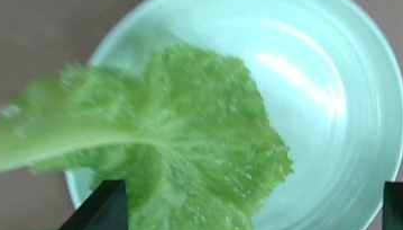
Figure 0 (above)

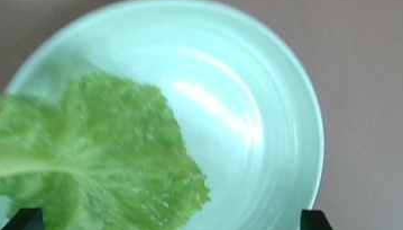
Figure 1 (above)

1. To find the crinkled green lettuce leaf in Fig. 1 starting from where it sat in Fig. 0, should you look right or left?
Left.
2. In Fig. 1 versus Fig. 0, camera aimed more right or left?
Right.
